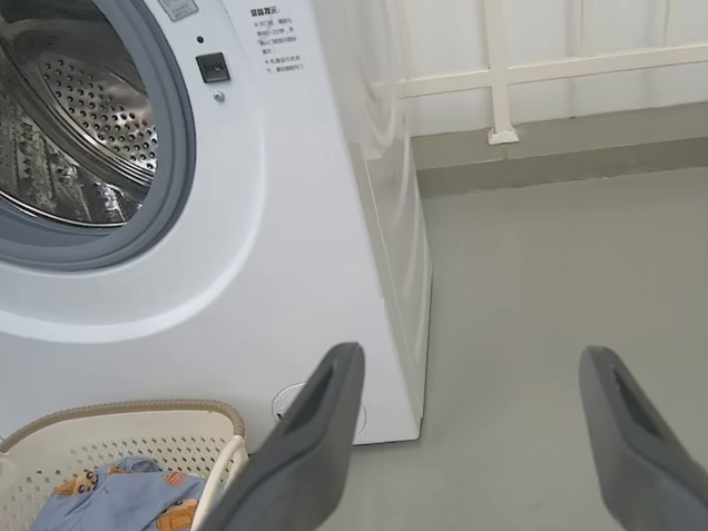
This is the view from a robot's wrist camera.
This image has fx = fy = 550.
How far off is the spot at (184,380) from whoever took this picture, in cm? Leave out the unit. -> 62.7
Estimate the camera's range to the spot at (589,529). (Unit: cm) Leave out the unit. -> 50.5
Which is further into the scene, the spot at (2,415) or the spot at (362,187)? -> spot at (2,415)
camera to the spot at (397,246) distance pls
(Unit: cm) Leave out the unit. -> 62.9
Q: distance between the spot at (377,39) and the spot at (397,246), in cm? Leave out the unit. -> 23.7
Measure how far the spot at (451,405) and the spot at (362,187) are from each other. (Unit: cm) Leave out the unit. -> 34.2
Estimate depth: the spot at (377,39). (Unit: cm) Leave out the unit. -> 63.3
